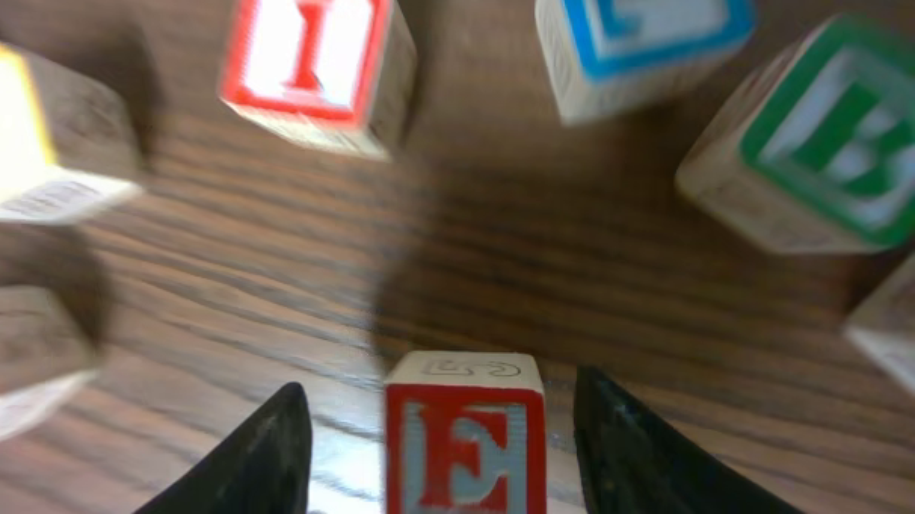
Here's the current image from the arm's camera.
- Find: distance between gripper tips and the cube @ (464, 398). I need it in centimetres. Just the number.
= 1.2
